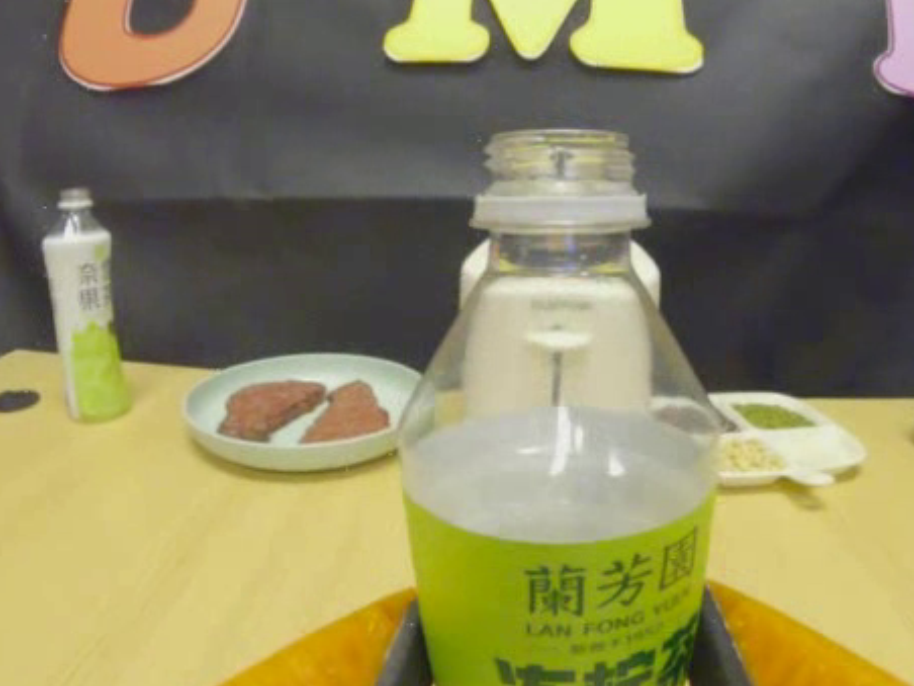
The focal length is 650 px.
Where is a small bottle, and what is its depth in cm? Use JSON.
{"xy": [563, 423], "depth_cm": 10.6}
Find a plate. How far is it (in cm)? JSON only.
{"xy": [330, 369], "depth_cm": 60.5}
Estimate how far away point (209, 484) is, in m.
0.383
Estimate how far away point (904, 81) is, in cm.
63.3
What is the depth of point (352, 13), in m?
0.603
